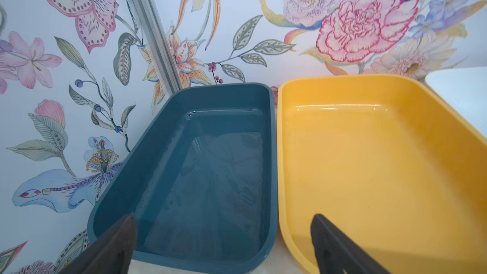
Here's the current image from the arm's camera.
1. Along the horizontal axis of the image, is the yellow tray @ (375, 166) left or right of the blue tray @ (205, 182)?
Right
2. fingertips short of the blue tray @ (205, 182) after moving the gripper 4 in forward? Yes or no?
Yes
